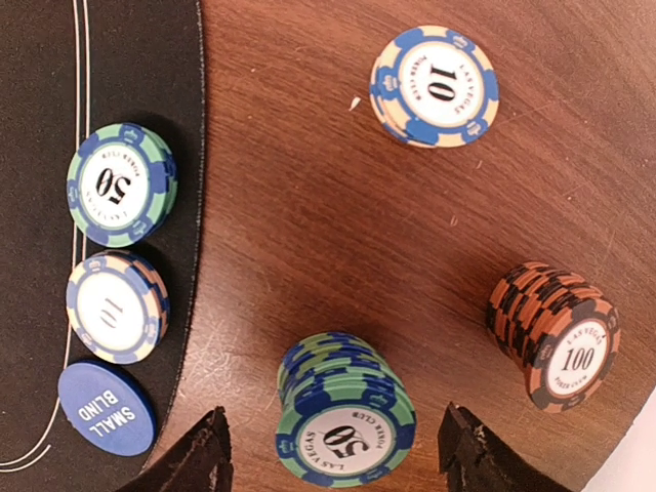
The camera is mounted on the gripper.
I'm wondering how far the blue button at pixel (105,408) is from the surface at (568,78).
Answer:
Around 23.9 cm.
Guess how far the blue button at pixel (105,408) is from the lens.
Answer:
11.2 cm.
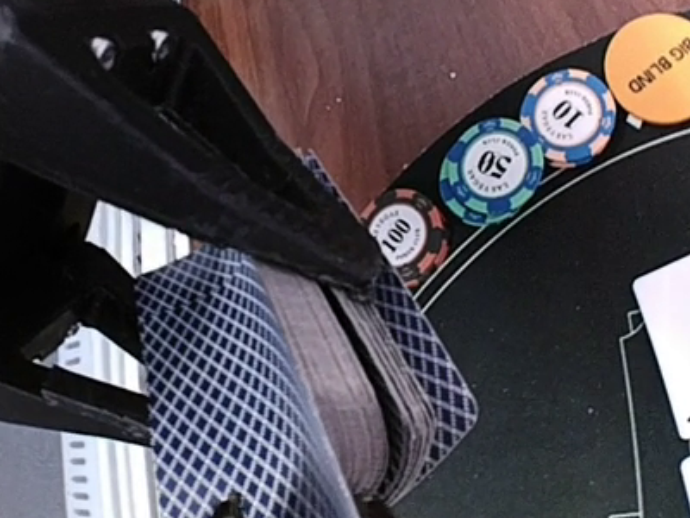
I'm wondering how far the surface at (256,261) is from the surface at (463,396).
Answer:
Around 4.2 cm.
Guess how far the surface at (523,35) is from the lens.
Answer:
24.3 cm.
